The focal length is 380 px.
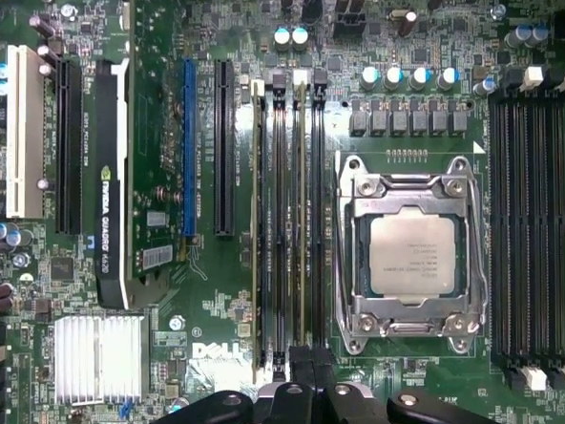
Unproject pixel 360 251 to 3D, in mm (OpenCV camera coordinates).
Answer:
(40, 20, 193)

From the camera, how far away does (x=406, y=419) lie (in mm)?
101

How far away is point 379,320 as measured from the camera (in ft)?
0.63

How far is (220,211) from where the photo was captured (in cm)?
19.4

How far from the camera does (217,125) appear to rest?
19.7 centimetres

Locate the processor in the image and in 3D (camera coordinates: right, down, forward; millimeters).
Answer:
[412, 257], at (66, 23, 190)

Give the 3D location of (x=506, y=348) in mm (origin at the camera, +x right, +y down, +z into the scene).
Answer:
(116, 70, 191)

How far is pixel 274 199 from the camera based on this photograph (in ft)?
0.65

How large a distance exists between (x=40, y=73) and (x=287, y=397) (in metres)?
0.20

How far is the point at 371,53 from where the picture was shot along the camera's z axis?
201 millimetres

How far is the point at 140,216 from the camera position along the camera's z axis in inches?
5.36

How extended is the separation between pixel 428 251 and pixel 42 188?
0.645 ft

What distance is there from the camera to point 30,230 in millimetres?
199

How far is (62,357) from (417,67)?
23.5 cm

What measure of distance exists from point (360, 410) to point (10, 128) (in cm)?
20.1
